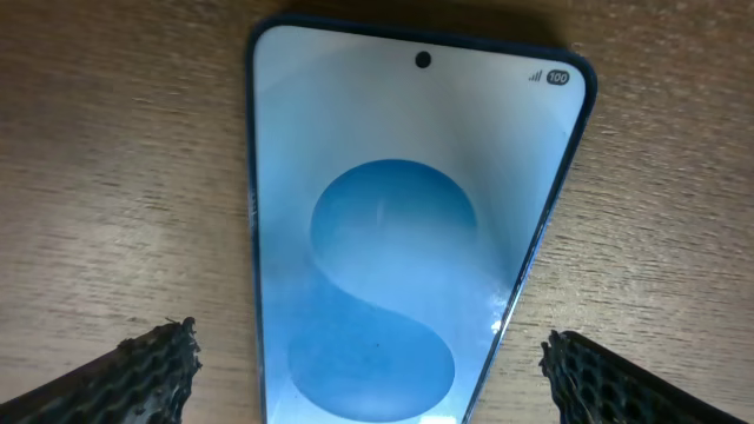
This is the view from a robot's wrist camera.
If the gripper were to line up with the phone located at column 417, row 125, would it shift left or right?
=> Right.
